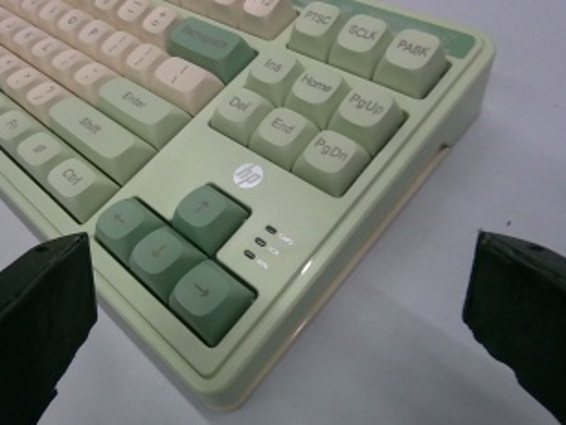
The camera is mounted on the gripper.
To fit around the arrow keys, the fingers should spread 1.7 centimeters.
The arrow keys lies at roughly 11.8 centimeters from the camera.
